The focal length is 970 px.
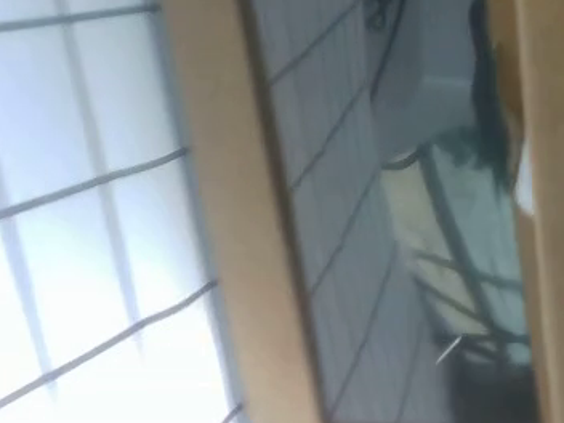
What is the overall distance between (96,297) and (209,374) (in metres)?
0.064

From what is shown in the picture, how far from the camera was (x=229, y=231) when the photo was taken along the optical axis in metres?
0.336

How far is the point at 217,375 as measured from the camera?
347mm

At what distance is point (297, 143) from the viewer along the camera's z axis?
12.54 inches

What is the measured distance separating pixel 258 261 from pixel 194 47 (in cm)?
7.6

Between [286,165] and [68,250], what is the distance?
78 millimetres

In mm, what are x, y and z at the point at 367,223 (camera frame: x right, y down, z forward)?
(28, 4, 312)

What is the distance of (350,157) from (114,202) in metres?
0.076

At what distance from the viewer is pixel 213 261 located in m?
0.348

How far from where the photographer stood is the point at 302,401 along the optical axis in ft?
1.102

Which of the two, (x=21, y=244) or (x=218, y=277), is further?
(x=218, y=277)

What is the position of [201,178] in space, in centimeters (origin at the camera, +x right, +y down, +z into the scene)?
(-2.8, -1.2, 33.8)

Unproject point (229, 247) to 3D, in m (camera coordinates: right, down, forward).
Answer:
(-0.018, 0.013, 0.337)

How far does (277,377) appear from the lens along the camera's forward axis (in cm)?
33.9

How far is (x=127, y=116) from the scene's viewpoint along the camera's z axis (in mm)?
314

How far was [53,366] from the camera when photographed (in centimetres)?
28.0

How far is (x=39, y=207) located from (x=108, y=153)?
0.035m

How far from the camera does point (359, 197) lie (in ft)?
1.024

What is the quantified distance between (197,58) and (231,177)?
4.2cm
